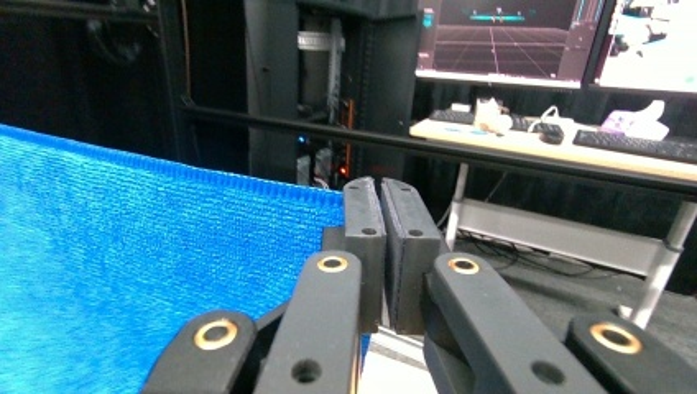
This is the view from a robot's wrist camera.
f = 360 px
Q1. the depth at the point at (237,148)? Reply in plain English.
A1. The point at (237,148) sits about 4.6 feet away.

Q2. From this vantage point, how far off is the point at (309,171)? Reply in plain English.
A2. Roughly 6.1 feet from the viewpoint.

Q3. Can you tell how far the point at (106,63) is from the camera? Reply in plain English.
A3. About 3.9 feet.

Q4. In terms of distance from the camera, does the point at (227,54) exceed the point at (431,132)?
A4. Yes

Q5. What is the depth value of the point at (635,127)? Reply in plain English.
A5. 3.5 feet or so.

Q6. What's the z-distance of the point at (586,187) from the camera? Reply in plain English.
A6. The point at (586,187) sits about 5.3 feet away.

